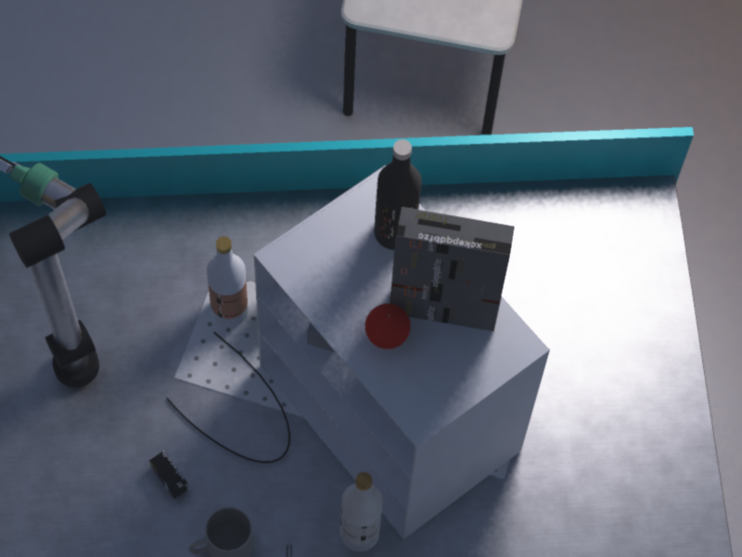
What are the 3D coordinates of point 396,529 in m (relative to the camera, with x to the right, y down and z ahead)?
(0.050, 0.488, 3.635)

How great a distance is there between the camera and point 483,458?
3.558 m

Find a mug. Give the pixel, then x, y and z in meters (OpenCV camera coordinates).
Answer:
(226, 534), at (-0.280, 0.496, 3.623)

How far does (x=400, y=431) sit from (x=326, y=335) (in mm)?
242

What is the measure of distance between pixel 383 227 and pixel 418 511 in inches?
23.30

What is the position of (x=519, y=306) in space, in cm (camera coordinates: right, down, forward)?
(30.8, 5.8, 386.2)

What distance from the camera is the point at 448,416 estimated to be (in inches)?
126.51

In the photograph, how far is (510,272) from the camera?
3897 mm

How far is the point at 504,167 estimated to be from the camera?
3935 mm

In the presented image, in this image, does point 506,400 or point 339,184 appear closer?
point 506,400

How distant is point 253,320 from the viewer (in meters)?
3.827

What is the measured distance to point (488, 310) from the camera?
321.5 cm

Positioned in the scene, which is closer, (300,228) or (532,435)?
(300,228)

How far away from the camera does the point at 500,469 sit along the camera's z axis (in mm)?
3701

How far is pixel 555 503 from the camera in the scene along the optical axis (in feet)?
12.060

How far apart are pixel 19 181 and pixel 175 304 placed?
485 millimetres

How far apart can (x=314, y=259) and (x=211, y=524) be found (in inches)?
23.70
